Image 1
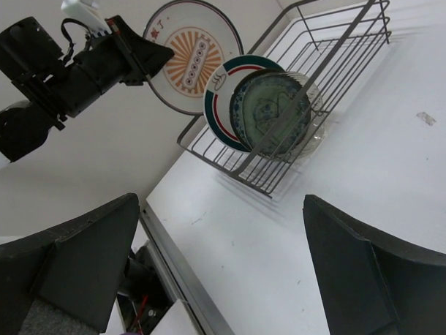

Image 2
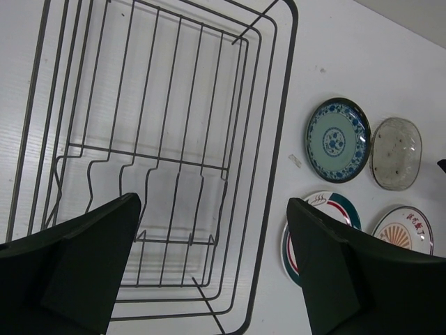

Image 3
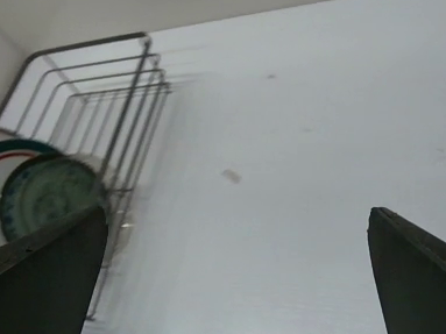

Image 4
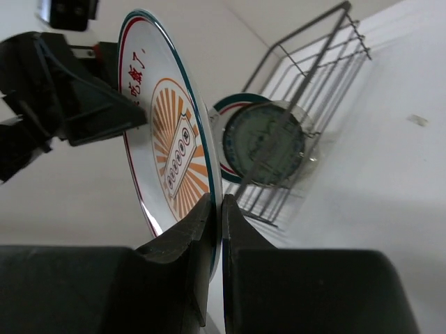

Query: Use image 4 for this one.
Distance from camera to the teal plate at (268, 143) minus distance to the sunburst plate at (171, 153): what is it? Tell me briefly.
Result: 19.7 cm.
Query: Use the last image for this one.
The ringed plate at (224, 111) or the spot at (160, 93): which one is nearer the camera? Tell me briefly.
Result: The spot at (160, 93), I think.
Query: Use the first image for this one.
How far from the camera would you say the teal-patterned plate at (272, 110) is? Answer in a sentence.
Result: It's about 48.7 cm away.
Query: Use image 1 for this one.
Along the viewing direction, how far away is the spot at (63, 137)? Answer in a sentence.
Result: The spot at (63, 137) sits about 69.2 cm away.
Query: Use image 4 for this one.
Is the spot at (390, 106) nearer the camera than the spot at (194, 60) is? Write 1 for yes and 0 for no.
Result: 1
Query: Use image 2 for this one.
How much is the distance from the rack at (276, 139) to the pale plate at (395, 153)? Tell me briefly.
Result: Estimated: 36.9 cm.
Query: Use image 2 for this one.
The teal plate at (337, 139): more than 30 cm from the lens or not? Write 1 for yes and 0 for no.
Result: 1
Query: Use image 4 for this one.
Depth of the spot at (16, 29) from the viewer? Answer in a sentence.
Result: I'd say 60.5 cm.
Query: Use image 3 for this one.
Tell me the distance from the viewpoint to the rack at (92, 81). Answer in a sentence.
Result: It's about 85.0 cm away.
